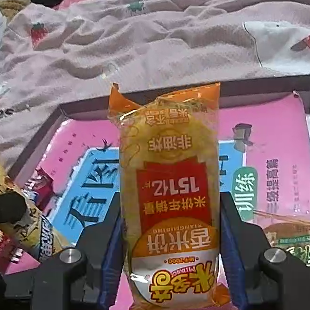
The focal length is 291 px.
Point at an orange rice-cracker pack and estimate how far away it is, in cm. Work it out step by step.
Position in the image: (170, 192)
Opposite edges: (121, 208), (220, 204)
Size in the image = sqrt((220 - 121)^2 + (208 - 204)^2) = 99 px
Real size: about 3.5 cm
Distance = focal length * real size / size in the image = 291 * 3.5 / 99 = 10.3 cm
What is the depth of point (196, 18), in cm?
47.9
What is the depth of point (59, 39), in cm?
59.6
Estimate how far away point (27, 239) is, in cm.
17.0
